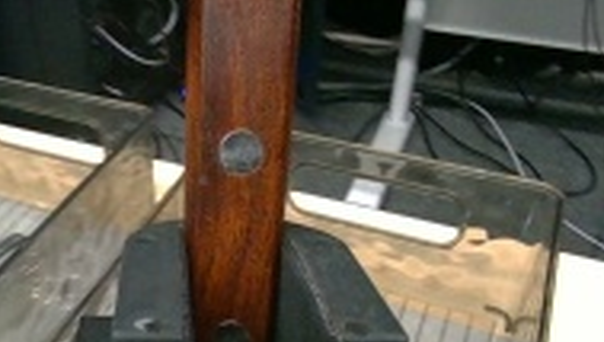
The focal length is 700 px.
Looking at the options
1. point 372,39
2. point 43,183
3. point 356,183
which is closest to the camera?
point 356,183

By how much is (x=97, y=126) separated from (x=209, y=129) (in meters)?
0.30

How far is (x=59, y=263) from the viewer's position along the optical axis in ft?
0.95

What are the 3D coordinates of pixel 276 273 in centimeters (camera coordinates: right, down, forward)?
(-0.4, 1.4, 9.3)

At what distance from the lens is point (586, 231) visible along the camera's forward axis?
150.1 centimetres

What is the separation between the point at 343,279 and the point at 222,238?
0.053 feet

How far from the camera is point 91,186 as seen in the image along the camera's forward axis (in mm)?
302

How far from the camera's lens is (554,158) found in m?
1.70

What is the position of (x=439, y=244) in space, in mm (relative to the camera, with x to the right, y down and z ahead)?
(62, 35, 345)

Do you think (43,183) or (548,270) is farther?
(43,183)

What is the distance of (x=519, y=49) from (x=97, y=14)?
1077mm

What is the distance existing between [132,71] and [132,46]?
61 millimetres

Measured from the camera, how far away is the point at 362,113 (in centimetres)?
180.6

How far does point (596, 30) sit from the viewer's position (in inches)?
62.79

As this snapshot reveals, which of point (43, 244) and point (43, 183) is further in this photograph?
point (43, 183)

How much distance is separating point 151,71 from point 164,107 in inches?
4.50

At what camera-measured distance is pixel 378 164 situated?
0.33 m

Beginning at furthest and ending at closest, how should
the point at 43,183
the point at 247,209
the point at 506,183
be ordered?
the point at 43,183 > the point at 506,183 > the point at 247,209

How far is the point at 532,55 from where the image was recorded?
1941 millimetres

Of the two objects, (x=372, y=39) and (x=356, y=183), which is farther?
(x=372, y=39)

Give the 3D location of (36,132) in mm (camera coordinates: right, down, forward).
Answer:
(-156, -24, 392)

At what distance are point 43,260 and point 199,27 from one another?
219 millimetres

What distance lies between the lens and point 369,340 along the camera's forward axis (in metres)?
0.07
